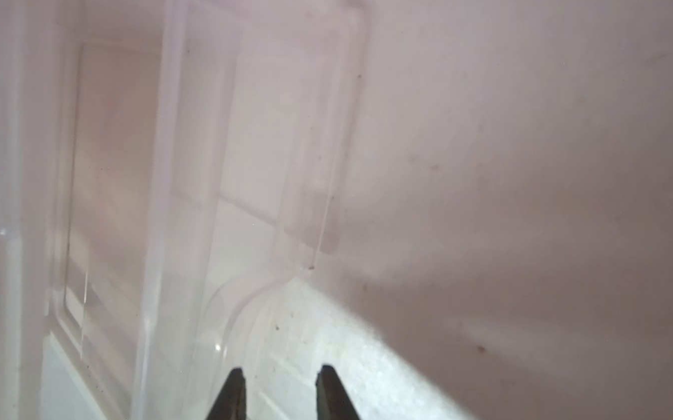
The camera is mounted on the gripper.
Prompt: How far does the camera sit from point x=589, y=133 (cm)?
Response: 8.1 cm

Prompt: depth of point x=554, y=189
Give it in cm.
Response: 8.6 cm

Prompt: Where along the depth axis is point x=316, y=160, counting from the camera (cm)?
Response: 11.5 cm

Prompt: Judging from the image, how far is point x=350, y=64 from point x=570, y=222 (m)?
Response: 0.068 m

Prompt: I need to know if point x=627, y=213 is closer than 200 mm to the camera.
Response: yes

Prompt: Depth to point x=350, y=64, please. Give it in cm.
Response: 10.4 cm

